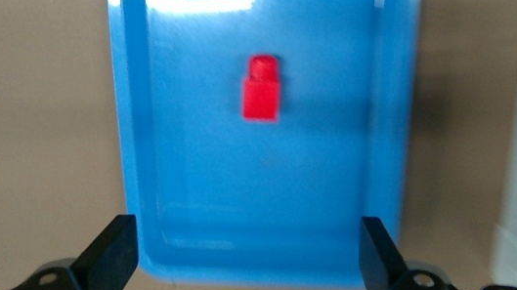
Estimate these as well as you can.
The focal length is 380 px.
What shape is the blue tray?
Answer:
Rectangular with rounded corners
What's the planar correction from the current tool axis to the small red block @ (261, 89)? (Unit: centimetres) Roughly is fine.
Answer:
0 cm to the right / 5 cm up
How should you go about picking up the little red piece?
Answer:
Centre your fingers over it, lower them on either side and close gently so it doesn't slip or tip.
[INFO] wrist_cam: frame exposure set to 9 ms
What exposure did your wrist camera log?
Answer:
9 ms
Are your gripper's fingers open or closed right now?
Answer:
Open
